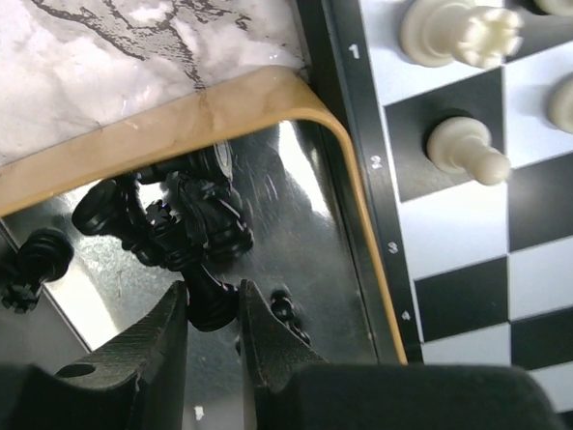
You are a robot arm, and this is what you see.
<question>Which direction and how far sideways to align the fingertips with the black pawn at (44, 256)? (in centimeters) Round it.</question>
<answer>About 6 centimeters left, I think.</answer>
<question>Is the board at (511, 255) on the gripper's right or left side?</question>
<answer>I'd say right.</answer>
